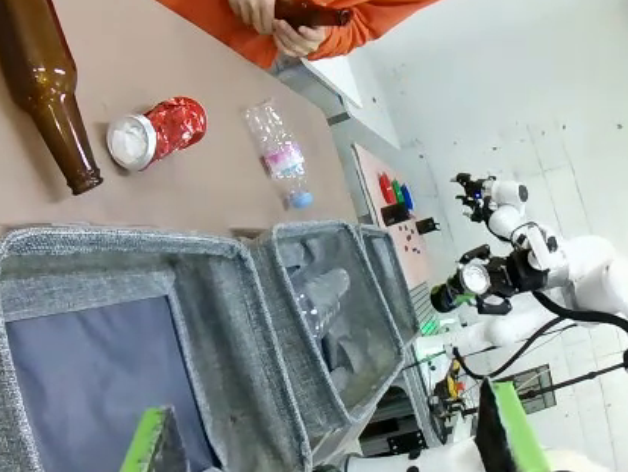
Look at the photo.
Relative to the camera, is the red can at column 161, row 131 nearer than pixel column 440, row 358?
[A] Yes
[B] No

[A] Yes

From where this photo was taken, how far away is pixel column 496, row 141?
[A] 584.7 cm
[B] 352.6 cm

[B] 352.6 cm

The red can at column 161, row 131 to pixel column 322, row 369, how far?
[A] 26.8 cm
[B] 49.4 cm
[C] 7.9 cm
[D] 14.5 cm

[A] 26.8 cm

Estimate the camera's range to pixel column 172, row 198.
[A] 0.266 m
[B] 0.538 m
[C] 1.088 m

[B] 0.538 m

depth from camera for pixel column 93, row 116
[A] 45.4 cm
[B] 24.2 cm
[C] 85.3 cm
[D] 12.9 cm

[A] 45.4 cm

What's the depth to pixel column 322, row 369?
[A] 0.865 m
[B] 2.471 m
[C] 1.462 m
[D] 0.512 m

[D] 0.512 m

